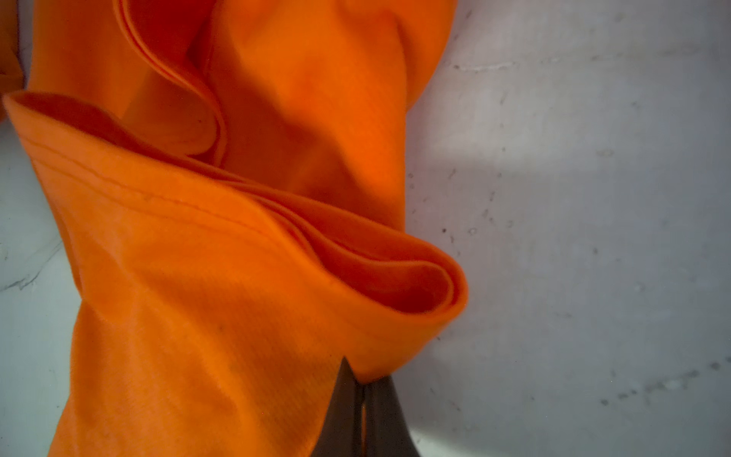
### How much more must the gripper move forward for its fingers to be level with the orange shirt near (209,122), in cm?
It's 4.8 centimetres.

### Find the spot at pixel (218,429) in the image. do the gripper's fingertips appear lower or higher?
The gripper's fingertips are higher in the image.

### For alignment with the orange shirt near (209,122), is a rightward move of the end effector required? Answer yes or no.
No

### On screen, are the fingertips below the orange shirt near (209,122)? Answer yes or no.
Yes.

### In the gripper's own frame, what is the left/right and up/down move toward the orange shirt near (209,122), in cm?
Move the gripper 6.3 centimetres left and 7.5 centimetres up.

